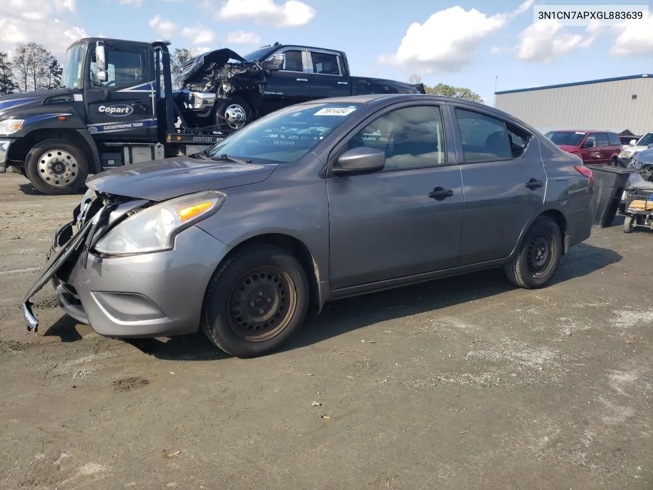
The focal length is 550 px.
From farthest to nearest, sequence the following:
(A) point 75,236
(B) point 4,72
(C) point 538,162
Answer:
(B) point 4,72 → (C) point 538,162 → (A) point 75,236

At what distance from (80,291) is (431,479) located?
231cm

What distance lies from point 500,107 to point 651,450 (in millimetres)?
53005

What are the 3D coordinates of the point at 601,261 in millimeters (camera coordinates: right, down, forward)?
(3439, 201, 6844)

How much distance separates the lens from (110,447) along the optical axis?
2.60m

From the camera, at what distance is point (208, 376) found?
3330 millimetres

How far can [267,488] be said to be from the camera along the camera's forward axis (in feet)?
7.75

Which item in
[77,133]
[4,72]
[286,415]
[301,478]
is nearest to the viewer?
[301,478]

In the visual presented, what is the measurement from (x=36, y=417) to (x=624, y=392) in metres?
3.36

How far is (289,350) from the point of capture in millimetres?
3775

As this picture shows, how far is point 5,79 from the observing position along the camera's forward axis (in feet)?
131

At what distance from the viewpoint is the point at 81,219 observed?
3791 millimetres

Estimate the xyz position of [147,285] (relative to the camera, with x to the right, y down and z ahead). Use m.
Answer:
(-1.03, 0.23, 3.15)

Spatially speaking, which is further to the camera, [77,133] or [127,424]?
[77,133]

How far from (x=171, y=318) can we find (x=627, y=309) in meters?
4.02

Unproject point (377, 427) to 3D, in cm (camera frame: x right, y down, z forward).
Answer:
(26, 95, 285)

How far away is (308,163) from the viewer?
3.77m

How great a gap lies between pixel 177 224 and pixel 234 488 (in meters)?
1.52

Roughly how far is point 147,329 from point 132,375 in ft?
1.04

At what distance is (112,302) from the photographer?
127 inches

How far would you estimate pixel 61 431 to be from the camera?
2.71 meters

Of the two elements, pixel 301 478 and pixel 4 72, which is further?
pixel 4 72
